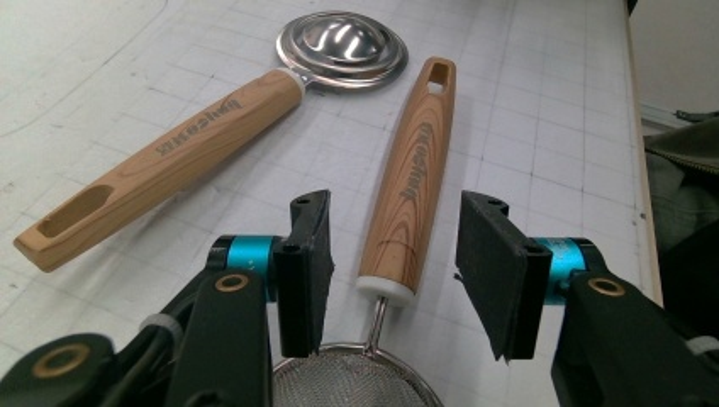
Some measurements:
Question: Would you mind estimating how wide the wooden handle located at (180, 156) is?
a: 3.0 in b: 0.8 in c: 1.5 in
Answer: b

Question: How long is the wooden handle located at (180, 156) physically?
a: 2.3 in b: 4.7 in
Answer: b

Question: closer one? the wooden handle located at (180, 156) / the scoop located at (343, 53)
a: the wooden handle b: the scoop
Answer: a

